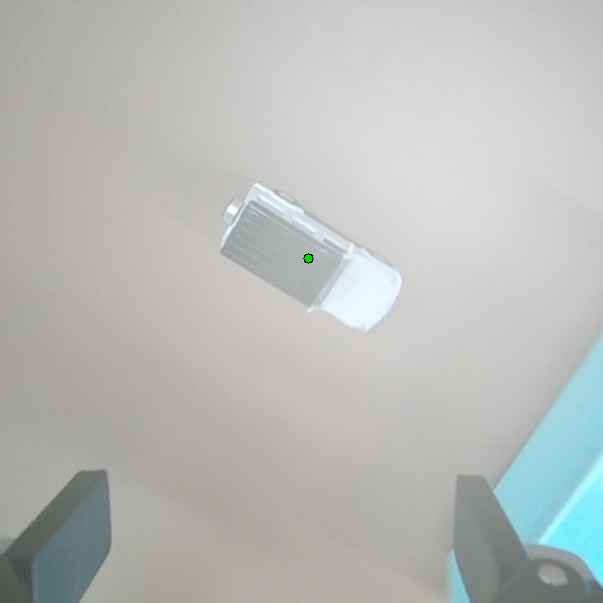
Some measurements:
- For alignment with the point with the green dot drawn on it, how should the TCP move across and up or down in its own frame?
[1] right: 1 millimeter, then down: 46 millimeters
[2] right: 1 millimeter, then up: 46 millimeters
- 2
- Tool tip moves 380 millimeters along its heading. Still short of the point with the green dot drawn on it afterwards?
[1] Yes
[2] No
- 2
